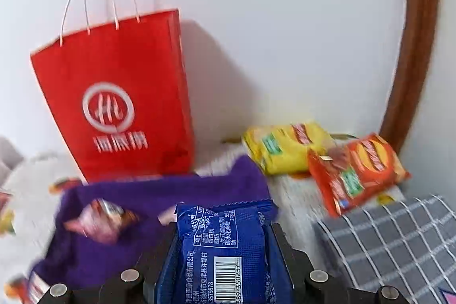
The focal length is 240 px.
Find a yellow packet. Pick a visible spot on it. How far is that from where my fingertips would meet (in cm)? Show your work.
Where the fingertips would meet: pixel (226, 233), depth ≈ 12.9 cm
Yellow packet: pixel (283, 144), depth ≈ 41.7 cm
Forward = object depth - fingertip depth = 41.7 - 12.9 = 28.8 cm
Right of the fingertips ≈ 10.2 cm
Down from the fingertips ≈ -7.5 cm
Total distance = √(forward² + right² + down²) = √(28.8² + 10.2² + (-7.5)²) = 31.5 cm
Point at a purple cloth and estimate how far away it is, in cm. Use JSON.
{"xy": [156, 198], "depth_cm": 38.0}
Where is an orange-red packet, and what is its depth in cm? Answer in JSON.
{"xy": [355, 170], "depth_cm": 35.5}
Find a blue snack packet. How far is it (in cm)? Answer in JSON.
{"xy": [226, 258], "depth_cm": 10.2}
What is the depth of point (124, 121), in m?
0.349
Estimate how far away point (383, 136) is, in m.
0.532
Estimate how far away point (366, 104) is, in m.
0.494
